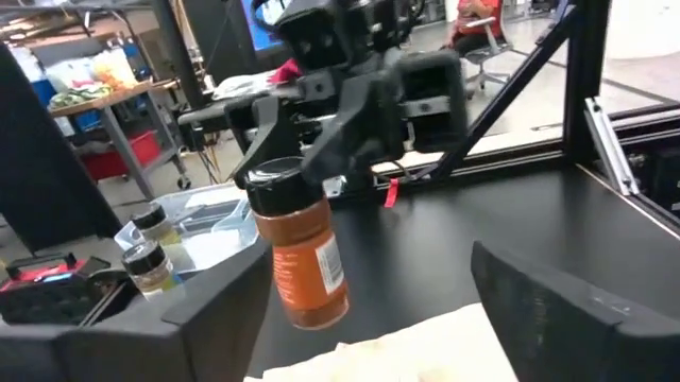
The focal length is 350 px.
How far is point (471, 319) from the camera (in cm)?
33.6
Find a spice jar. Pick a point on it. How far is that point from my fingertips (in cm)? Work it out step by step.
Where the fingertips would meet: at (375, 254), depth ≈ 11.0 cm
Spice jar: at (289, 202), depth ≈ 19.2 cm
Forward = object depth - fingertip depth = 19.2 - 11.0 = 8.2 cm
Right of the fingertips ≈ -4.0 cm
Down from the fingertips ≈ -1.5 cm
Distance = √(forward² + right² + down²) = √(8.2² + (-4.0)² + (-1.5)²) = 9.2 cm
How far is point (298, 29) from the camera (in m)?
0.23
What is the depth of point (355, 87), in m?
0.21
